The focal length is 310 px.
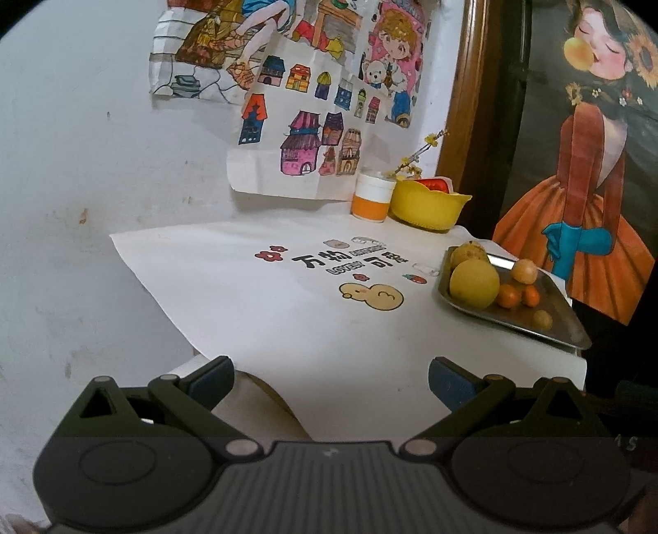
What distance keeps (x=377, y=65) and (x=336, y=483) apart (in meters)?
0.695

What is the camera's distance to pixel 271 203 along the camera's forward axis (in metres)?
0.486

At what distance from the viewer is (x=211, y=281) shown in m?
0.261

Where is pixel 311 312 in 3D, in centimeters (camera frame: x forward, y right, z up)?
(25.0, -1.6, -2.2)

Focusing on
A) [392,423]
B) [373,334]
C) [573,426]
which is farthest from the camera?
[373,334]

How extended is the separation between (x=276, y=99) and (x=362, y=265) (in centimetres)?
28.5

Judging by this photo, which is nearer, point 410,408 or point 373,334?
point 410,408

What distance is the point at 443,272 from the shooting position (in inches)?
14.99

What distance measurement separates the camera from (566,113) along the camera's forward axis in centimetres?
63.0

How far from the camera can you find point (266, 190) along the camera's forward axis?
1.480ft

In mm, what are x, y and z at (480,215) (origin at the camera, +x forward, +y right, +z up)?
(923, 503, 234)

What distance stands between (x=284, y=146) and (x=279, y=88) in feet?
0.323

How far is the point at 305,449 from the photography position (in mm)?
58

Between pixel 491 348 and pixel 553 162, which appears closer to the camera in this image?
pixel 491 348

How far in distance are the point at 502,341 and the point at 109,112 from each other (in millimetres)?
489

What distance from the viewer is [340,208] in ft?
2.058

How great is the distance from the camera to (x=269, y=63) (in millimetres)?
351

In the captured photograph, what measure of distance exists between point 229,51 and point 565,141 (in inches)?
37.55

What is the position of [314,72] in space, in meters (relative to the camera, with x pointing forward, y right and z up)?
(0.409, -0.026, 0.346)

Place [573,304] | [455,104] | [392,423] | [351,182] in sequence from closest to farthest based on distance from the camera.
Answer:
[392,423], [351,182], [455,104], [573,304]

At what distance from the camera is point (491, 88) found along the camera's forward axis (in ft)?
2.301

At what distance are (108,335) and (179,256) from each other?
0.188 metres

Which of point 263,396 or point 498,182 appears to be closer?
point 263,396
